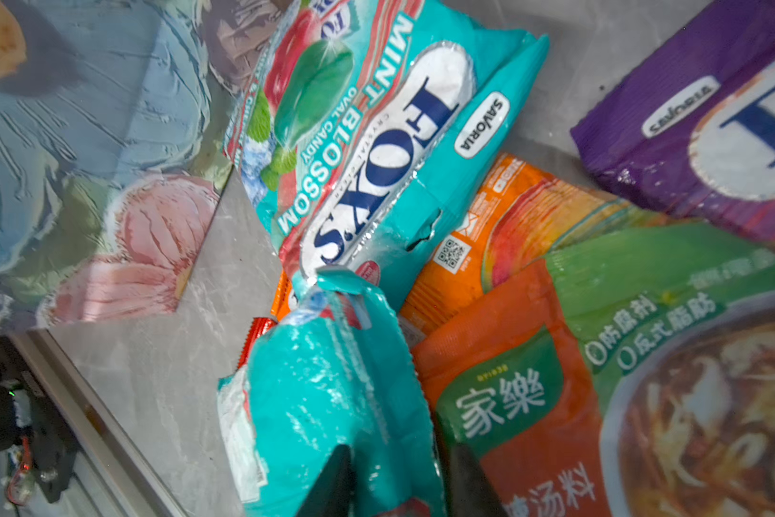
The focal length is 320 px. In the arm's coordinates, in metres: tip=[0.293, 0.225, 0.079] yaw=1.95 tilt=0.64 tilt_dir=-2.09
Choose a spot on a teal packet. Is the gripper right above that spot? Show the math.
Teal packet: pixel (324, 387)
Spot straight below the gripper: (397, 460)
Gap right in the picture ≈ -0.012 m
Gap up in the picture ≈ 0.023 m
Picture right, in the arm's axes = (cos(yaw), sin(yaw)) = (cos(1.95), sin(1.95)) = (-0.370, 0.929)
Picture up, in the arm's axes = (-sin(yaw), cos(yaw)) = (-0.929, -0.370)
Move = gap right × picture right + gap up × picture up = -0.012 × (-0.370, 0.929) + 0.023 × (-0.929, -0.370) = (-0.017, -0.020) m
Target = tip + move = (0.293, 0.225) + (-0.017, -0.020) = (0.276, 0.205) m
Distance to move = √((-0.017)² + (-0.020)²) = 0.026 m
Lined up (within 0.02 m)? 0.026 ≥ 0.02, so no
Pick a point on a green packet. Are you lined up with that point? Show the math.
Green packet: pixel (644, 385)
Spot straight below the gripper: (397, 460)
Gap right in the picture ≈ 0.067 m
Gap up in the picture ≈ 0.020 m
Picture right, in the arm's axes = (cos(yaw), sin(yaw)) = (cos(1.95), sin(1.95)) = (-0.370, 0.929)
Picture up, in the arm's axes = (-sin(yaw), cos(yaw)) = (-0.929, -0.370)
Move = gap right × picture right + gap up × picture up = 0.067 × (-0.370, 0.929) + 0.020 × (-0.929, -0.370) = (-0.043, 0.055) m
Target = tip + move = (0.293, 0.225) + (-0.043, 0.055) = (0.250, 0.280) m
Distance to move = √((-0.043)² + 0.055²) = 0.070 m
Lined up (within 0.02 m)? 0.070 ≥ 0.02, so no
